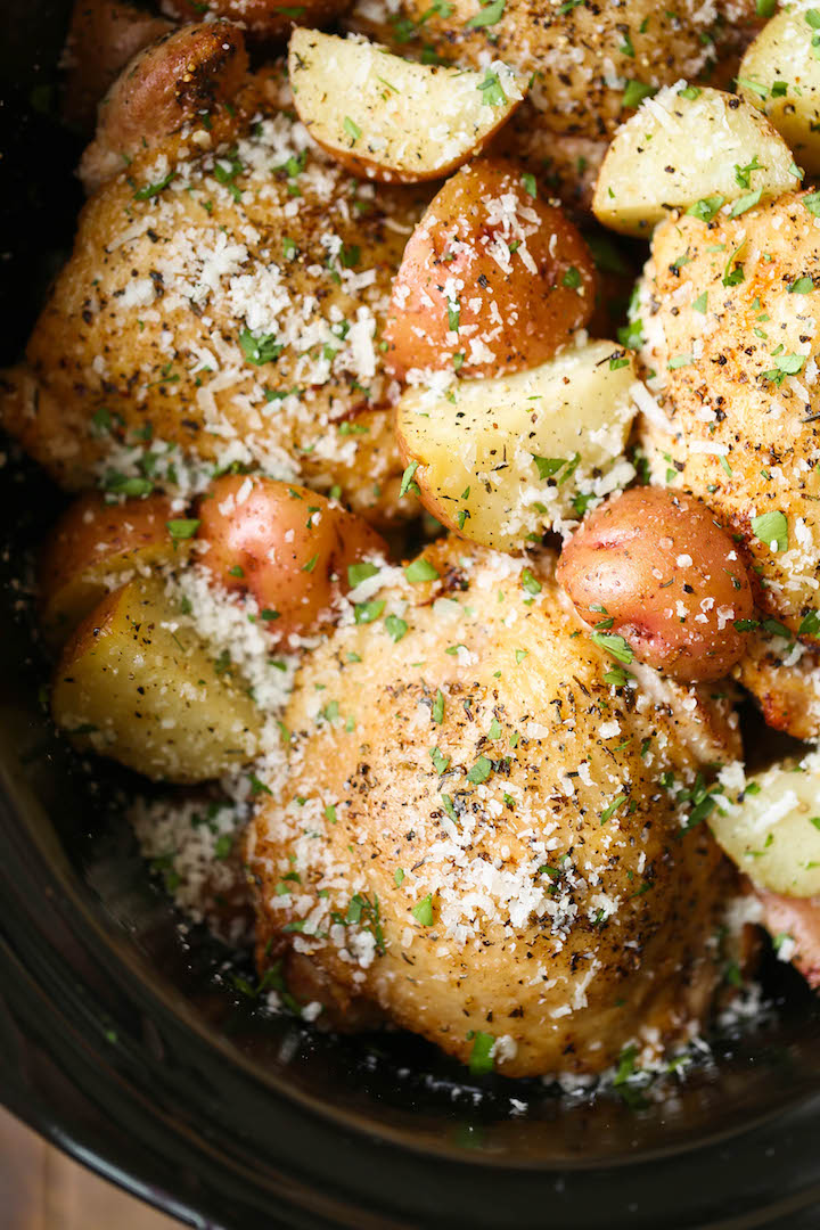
The potato wedge at pixel (522, 445) appears at a camera distance of 0.35 m.
The halved red potato at pixel (396, 106) appears at a camera distance of 0.35 m.
The red potato at pixel (488, 277) appears at a camera distance of 0.35 m.
Pixel (175, 66) appears at a camera distance of 0.35 m.
Pixel (44, 163) appears at a camera distance of 0.37 m.
Pixel (418, 805) appears at a camera distance of 0.35 m.
